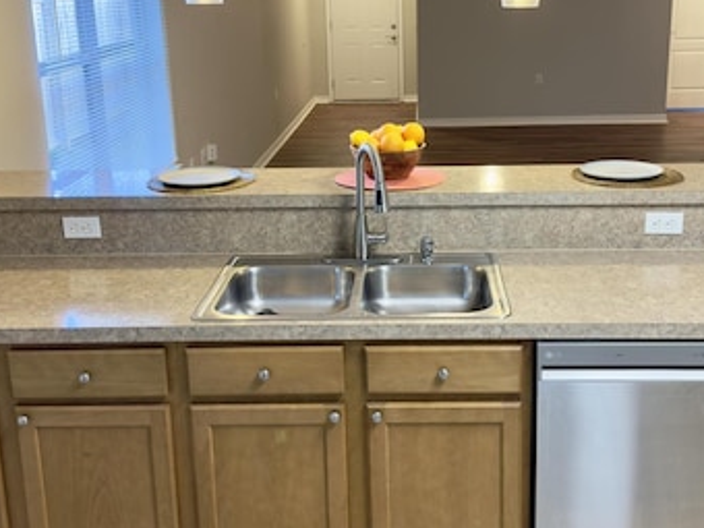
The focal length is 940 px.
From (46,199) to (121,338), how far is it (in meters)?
0.67

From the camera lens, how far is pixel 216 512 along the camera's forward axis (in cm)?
241

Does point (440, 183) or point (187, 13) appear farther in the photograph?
point (187, 13)

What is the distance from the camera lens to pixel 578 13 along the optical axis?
912cm

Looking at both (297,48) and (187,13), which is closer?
(187,13)

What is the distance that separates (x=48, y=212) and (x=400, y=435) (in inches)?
48.3

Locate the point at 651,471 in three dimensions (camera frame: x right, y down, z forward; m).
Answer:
(0.72, 0.49, 2.26)

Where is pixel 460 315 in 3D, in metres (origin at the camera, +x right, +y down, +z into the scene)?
(0.26, 0.12, 2.24)

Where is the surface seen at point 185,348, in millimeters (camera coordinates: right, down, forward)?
(-395, 199, 2286)

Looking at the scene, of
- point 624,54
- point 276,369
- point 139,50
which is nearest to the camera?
point 276,369

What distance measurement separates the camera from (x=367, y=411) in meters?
2.31

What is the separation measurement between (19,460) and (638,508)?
1.52 metres

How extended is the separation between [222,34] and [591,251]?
419 centimetres

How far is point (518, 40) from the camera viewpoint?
9.26 m

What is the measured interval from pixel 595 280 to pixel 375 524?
2.74 feet

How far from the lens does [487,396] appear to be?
2263mm

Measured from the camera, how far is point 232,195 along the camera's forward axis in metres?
2.72

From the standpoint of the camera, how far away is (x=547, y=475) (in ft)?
7.51

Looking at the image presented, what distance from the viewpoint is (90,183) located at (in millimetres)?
2913

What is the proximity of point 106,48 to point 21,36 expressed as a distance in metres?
0.96

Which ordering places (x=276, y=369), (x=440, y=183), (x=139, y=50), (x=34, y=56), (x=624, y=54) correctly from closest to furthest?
(x=276, y=369), (x=440, y=183), (x=34, y=56), (x=139, y=50), (x=624, y=54)

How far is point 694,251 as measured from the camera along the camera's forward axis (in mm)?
2659

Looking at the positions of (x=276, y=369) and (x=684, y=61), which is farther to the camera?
(x=684, y=61)
